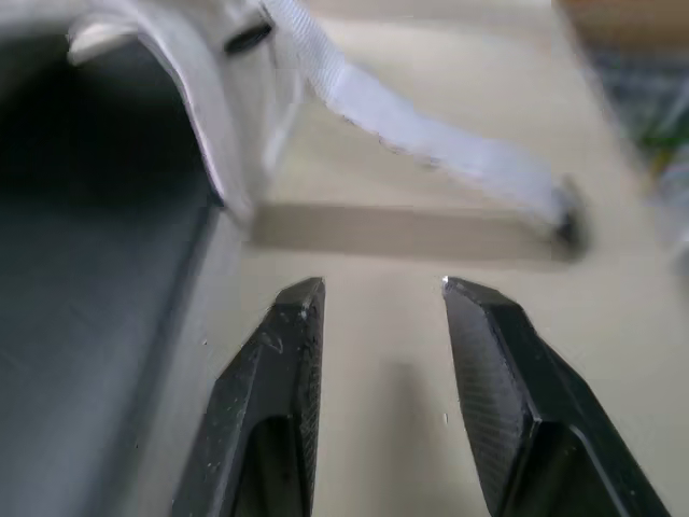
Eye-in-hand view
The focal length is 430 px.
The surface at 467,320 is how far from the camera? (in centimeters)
Somewhere near 8 centimeters.
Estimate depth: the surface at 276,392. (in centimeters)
The camera is 6 centimeters from the surface at 276,392.
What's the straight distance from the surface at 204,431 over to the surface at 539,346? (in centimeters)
Looks like 5 centimeters.
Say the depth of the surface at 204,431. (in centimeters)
About 6 centimeters from the camera.
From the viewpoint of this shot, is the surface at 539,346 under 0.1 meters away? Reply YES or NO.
YES
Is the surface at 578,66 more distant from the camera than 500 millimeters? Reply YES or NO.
NO
